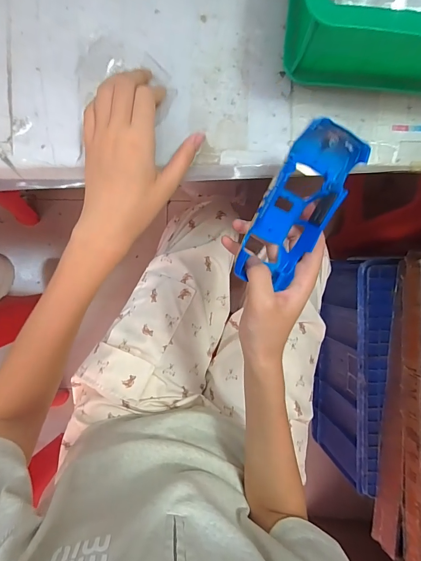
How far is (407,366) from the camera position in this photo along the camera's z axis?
2.138ft

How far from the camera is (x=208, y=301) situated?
1.721ft

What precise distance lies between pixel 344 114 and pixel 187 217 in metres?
0.299

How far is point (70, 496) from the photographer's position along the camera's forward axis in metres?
0.267

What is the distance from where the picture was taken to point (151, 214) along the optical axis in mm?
276

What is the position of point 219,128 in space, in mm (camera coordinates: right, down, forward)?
(7, -137, 300)

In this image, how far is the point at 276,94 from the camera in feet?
0.987

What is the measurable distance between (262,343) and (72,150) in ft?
0.789

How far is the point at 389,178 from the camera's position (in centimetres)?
78.7

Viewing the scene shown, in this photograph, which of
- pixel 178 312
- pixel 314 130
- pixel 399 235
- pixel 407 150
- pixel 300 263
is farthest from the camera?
pixel 399 235

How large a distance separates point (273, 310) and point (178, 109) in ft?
0.647

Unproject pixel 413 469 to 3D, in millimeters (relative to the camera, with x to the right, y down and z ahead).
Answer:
(401, 374, 643)

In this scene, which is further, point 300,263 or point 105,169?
point 300,263

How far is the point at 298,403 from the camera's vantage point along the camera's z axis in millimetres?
493

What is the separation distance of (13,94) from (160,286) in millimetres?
294

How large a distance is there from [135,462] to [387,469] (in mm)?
641

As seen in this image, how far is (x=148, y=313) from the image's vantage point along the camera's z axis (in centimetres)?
49.8

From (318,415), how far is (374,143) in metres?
0.934

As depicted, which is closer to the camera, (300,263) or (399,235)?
(300,263)

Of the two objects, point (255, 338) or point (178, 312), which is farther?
point (178, 312)

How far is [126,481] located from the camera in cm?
32.5

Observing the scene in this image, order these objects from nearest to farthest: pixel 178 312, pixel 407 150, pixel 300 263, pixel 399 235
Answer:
pixel 300 263 → pixel 407 150 → pixel 178 312 → pixel 399 235

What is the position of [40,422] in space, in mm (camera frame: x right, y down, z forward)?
(-175, 146, 320)
